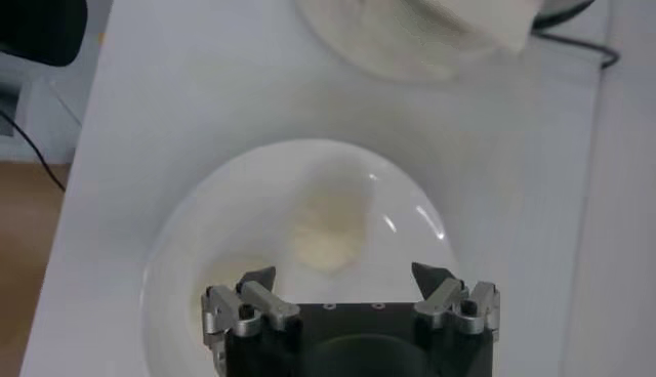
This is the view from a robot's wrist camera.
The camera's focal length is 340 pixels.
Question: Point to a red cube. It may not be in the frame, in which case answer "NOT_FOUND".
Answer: NOT_FOUND

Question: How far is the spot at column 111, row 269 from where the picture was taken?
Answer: 11.9 inches

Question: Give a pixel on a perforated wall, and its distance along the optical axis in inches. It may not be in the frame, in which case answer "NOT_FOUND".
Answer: NOT_FOUND

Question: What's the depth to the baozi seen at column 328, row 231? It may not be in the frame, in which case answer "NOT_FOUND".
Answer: 13.8 inches

